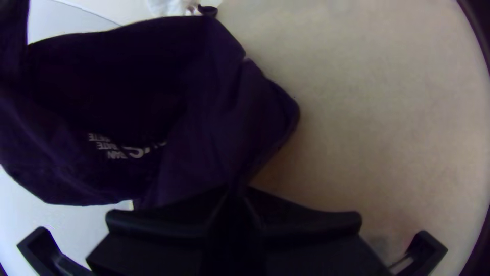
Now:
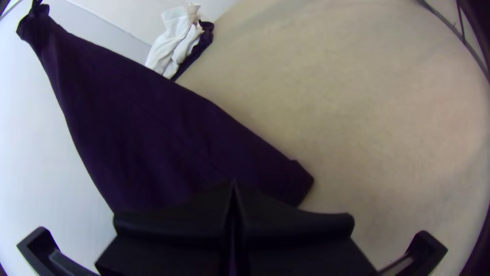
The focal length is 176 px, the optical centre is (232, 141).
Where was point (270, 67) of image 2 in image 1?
[326, 100]
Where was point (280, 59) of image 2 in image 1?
[346, 85]
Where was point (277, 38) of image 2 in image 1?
[329, 35]
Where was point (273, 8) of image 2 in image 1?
out of view
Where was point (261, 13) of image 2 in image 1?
out of view
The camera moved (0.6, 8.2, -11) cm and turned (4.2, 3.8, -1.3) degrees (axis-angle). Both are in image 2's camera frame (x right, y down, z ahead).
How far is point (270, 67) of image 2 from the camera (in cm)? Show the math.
In image 1: (326, 100)
Lens distortion: too large to triangulate
Depth ≈ 22.3 cm
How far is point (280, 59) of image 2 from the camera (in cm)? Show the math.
In image 1: (346, 85)
Lens distortion: too large to triangulate
Depth ≈ 21.6 cm
